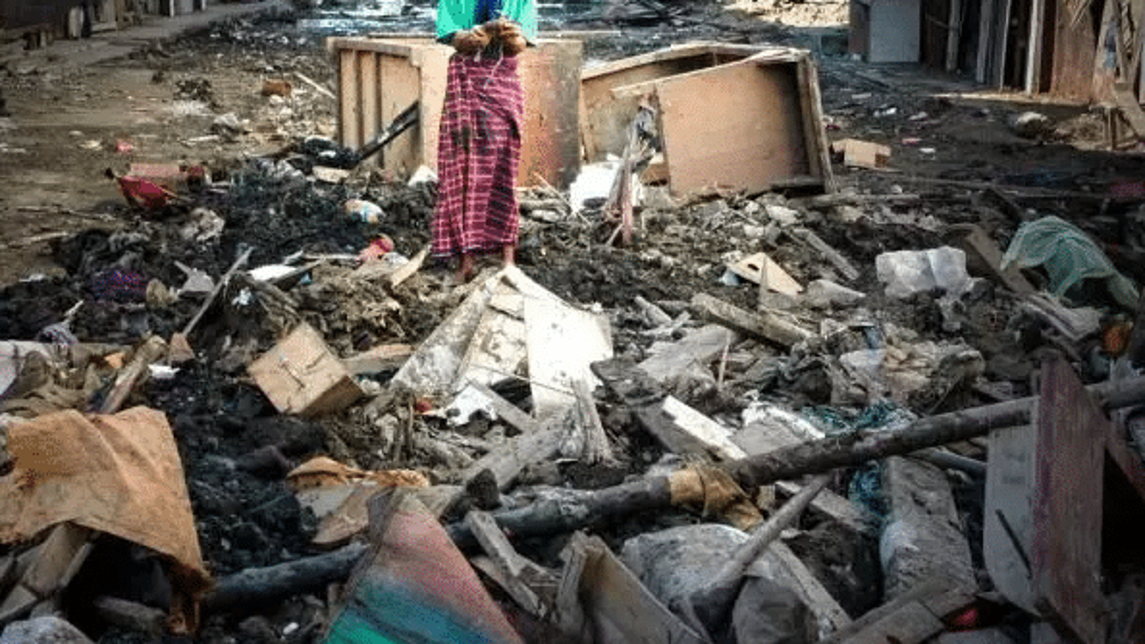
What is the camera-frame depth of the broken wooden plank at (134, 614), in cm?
340.6
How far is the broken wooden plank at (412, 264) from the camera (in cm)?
675.4
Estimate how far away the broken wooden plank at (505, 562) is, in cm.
347.7
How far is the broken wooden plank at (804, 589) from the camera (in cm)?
349.9
